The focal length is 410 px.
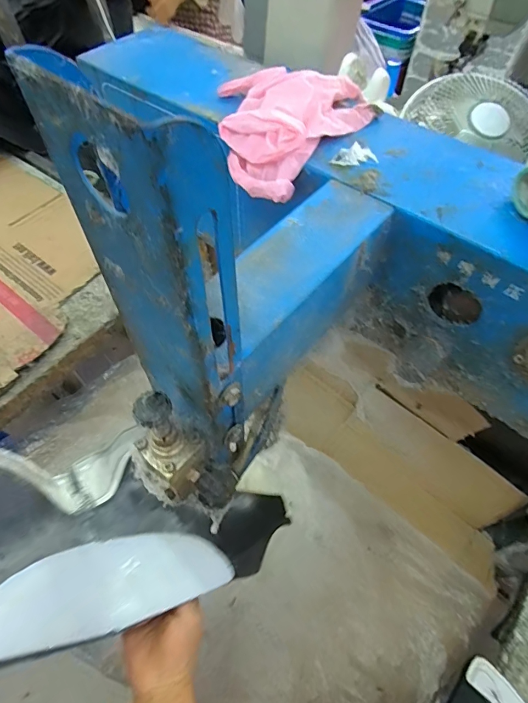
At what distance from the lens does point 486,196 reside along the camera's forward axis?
0.300 meters

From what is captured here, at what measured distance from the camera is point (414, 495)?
636 mm

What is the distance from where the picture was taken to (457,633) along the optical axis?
0.517 meters

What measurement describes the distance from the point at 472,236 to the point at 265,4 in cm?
91.6

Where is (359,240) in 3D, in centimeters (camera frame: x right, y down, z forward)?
(6.4, -7.4, 27.4)

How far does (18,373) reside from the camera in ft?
1.987

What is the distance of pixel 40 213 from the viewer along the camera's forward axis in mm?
804

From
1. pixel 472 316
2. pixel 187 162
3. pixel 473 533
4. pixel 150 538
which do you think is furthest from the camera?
pixel 473 533

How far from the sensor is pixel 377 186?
0.991ft

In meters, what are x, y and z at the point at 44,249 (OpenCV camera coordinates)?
(-0.403, -0.187, 0.751)

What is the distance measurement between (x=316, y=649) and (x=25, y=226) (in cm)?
85.0

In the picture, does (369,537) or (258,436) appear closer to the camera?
(258,436)

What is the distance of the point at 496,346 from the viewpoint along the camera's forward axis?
1.019 feet

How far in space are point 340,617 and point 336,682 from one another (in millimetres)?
67

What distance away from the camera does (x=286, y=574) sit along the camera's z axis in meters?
0.556

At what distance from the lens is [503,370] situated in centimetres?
32.1

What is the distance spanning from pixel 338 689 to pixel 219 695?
14.3cm

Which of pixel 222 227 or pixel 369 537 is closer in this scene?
pixel 222 227

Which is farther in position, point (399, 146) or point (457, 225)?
point (399, 146)

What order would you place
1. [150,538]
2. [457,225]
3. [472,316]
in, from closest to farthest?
1. [457,225]
2. [472,316]
3. [150,538]

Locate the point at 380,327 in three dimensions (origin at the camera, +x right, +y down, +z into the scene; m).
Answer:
(0.109, -0.022, 0.383)

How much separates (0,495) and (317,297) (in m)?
0.338

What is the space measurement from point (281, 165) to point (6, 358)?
534mm
